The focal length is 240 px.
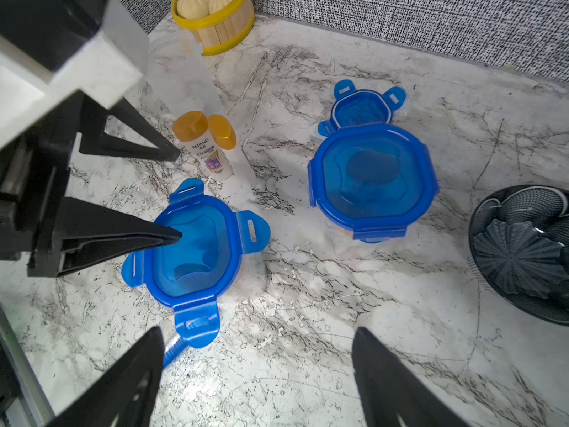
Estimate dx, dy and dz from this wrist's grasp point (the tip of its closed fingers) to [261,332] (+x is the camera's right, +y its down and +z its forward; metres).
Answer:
(-0.020, 0.087, 0.198)

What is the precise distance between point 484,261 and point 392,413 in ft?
0.857

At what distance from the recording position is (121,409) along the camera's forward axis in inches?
2.58

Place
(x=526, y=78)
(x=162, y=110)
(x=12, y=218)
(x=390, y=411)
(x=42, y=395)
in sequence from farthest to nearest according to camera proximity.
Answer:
1. (x=162, y=110)
2. (x=526, y=78)
3. (x=42, y=395)
4. (x=12, y=218)
5. (x=390, y=411)

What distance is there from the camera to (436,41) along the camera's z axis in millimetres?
392

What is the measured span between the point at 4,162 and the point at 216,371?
0.276 meters

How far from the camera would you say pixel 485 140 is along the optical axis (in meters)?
0.341

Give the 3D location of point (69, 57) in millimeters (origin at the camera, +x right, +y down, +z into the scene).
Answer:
(-77, -52, 76)

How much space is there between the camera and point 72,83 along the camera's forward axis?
7.7 centimetres

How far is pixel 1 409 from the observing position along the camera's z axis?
11.36 inches

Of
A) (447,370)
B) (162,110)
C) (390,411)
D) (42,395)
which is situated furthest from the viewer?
(162,110)

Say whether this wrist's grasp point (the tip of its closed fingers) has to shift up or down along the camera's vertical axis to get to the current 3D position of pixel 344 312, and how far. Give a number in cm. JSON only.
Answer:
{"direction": "down", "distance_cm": 5.9}

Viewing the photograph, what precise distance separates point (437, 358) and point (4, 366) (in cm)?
56.9

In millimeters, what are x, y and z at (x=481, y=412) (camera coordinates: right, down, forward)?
(180, 172, 249)

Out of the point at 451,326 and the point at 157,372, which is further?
the point at 451,326

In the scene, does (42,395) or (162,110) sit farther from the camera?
(162,110)

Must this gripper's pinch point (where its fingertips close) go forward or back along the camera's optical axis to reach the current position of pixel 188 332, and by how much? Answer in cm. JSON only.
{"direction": "forward", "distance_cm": 6.8}

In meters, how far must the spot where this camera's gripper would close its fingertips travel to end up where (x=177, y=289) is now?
0.104

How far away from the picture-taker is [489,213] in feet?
0.894

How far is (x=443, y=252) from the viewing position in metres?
0.301

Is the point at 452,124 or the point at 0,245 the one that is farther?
the point at 452,124

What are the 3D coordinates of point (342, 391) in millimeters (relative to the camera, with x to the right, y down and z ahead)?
(59, 175, 265)

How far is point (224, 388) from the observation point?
27.7 centimetres

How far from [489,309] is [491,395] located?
0.241 feet

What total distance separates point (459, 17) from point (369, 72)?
4.84 inches

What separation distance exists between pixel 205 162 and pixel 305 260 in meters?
0.185

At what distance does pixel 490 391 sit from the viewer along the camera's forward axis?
9.98 inches
